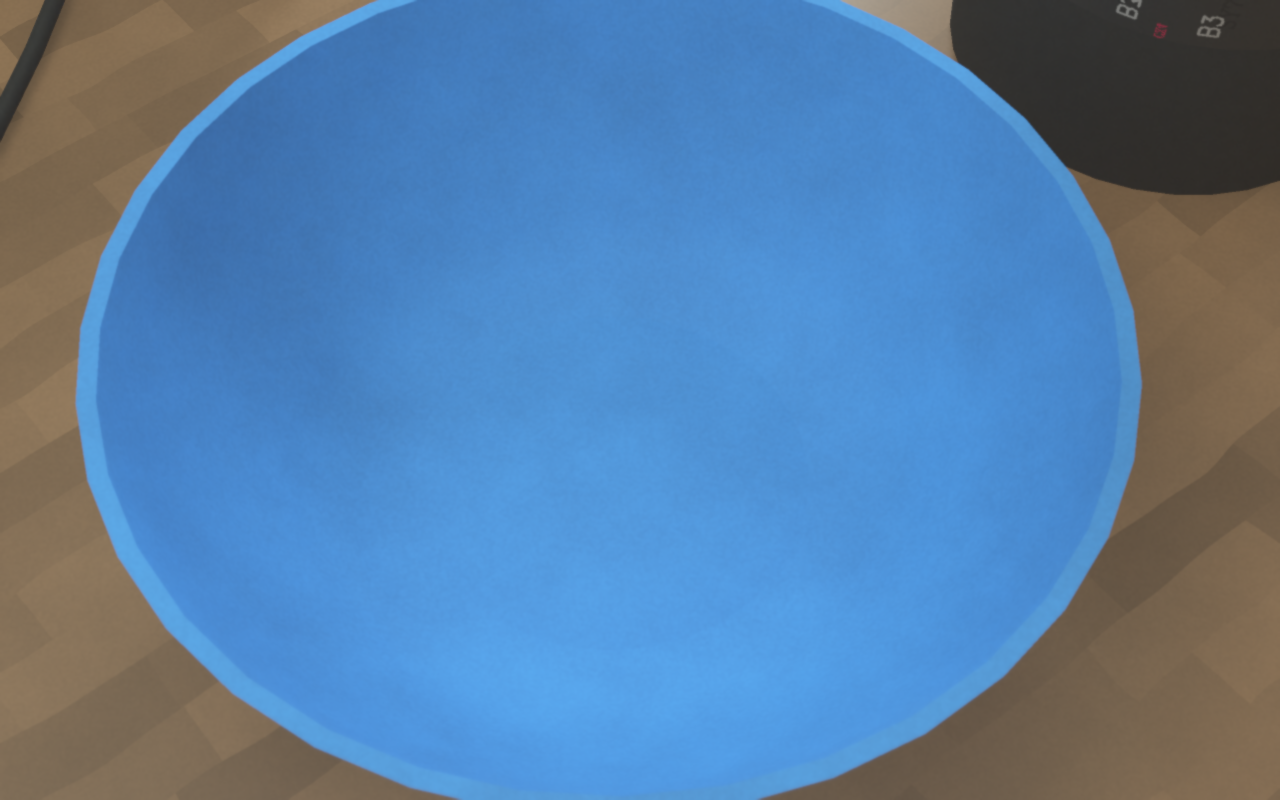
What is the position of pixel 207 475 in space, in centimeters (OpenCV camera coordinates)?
(-7.0, 1.2, 30.3)

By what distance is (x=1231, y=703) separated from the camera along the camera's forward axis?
0.310 meters

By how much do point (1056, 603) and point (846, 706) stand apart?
0.037 meters

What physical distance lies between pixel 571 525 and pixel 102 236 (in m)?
0.115

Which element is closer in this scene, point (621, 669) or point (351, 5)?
point (621, 669)

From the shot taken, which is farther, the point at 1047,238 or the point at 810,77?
the point at 810,77

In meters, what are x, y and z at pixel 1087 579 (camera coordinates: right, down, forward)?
(0.077, 0.031, 0.323)

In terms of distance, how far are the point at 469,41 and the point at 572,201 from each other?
0.116 ft

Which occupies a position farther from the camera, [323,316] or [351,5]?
[351,5]

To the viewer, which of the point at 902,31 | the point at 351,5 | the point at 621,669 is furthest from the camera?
the point at 351,5

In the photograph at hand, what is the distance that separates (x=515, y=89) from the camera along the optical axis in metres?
0.347

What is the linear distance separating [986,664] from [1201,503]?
91 mm

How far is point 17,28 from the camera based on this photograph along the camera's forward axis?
0.397m

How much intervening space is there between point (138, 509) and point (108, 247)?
47 mm

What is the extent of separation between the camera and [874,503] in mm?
324

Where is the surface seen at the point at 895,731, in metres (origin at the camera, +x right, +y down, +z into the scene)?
(0.035, 0.045, 0.254)

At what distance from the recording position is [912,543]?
0.313m

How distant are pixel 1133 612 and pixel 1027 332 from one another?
52mm

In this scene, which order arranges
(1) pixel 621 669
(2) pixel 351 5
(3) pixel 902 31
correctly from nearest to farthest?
(1) pixel 621 669
(3) pixel 902 31
(2) pixel 351 5

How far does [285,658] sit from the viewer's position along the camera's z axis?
0.281 m

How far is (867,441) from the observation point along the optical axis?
1.088 ft

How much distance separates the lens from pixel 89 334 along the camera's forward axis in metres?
0.290

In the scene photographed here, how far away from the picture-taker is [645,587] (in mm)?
317
